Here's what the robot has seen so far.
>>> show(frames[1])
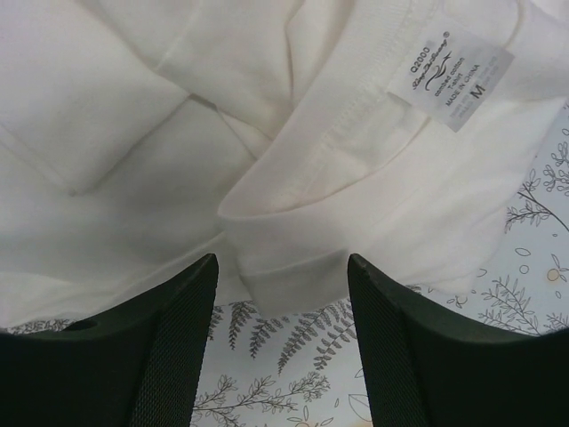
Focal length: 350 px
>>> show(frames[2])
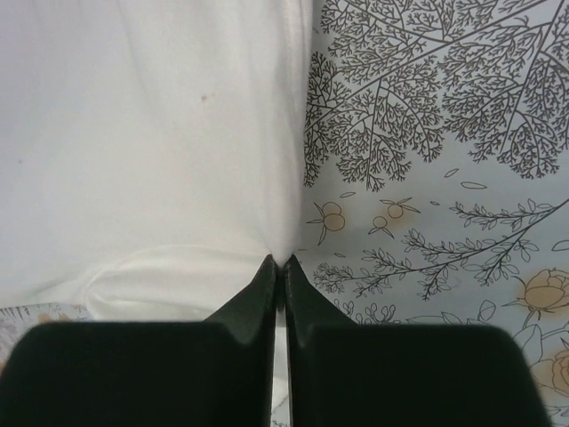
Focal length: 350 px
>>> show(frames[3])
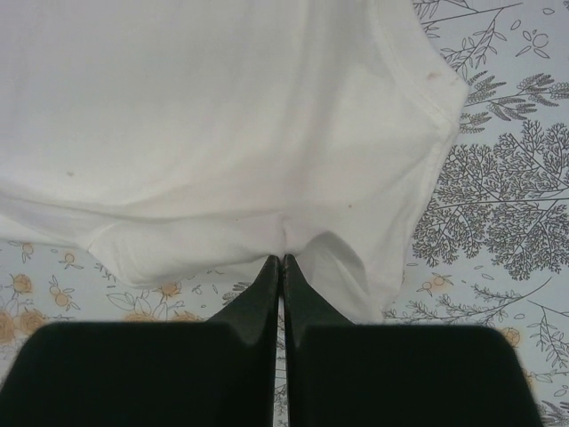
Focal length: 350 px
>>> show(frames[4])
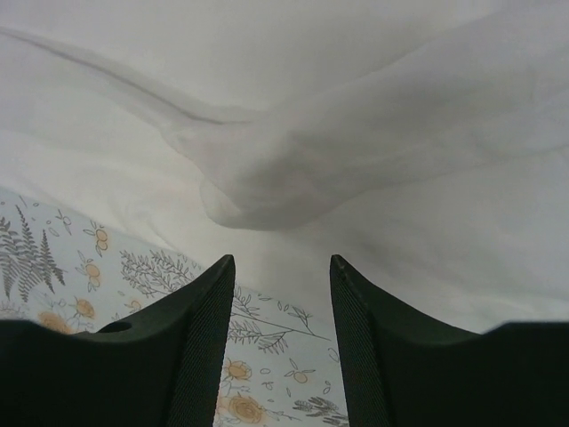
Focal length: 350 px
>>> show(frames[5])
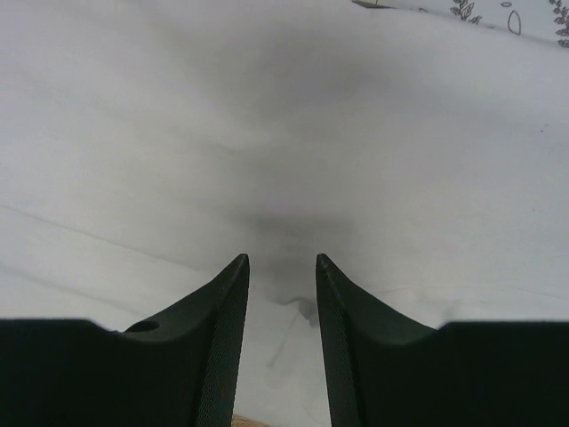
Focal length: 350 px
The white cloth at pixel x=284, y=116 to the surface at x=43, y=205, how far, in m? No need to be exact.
0.14
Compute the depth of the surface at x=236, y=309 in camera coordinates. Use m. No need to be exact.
0.11
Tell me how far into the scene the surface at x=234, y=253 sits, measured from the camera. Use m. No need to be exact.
0.18
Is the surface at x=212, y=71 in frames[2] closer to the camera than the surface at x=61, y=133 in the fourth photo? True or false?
True.
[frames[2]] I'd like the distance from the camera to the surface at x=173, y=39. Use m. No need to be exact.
0.17
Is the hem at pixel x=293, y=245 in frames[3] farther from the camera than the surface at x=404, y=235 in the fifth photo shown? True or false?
True.
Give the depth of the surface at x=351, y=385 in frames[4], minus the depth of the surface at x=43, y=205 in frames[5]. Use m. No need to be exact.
-0.09
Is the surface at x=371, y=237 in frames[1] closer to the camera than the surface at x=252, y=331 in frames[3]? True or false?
False.
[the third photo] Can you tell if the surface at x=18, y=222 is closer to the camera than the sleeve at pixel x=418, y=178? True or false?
False.
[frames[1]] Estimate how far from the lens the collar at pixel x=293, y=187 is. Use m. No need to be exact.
0.16
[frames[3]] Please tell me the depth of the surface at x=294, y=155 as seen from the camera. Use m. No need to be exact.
0.24
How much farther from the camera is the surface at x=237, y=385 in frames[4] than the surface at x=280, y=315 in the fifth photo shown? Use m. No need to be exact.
0.07
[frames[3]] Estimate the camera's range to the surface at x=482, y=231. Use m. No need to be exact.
0.24
